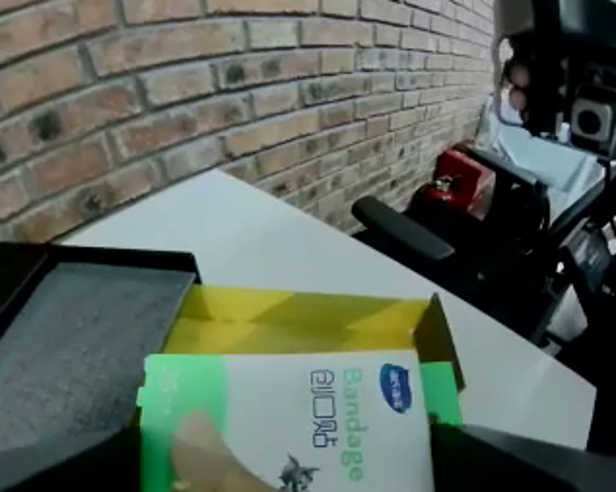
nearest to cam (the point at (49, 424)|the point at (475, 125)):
point at (49, 424)
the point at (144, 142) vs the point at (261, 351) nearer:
point at (261, 351)
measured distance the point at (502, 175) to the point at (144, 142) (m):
0.965
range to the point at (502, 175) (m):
0.849
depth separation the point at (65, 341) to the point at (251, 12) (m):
0.252
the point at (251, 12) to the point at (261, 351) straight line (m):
0.502
